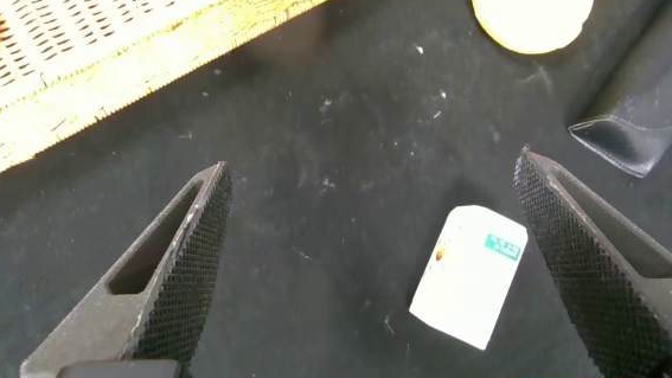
Which sits in front relative to the camera, the spot at pixel (601,348) or the spot at pixel (88,287)? Format: JSON -> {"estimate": "spot at pixel (601,348)"}
Out of the spot at pixel (36,134) and the spot at pixel (395,45), which is closer in? Format: JSON -> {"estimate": "spot at pixel (36,134)"}
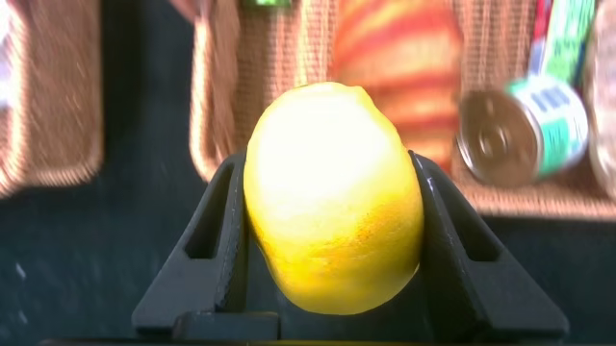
Which sits in front relative to the camera, the spot at pixel (445,125) or the spot at pixel (19,196)? Format: JSON -> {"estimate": "spot at pixel (445,125)"}
Out of the spot at pixel (202,102) and the spot at pixel (496,147), which is closer in? Format: JSON -> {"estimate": "spot at pixel (202,102)"}
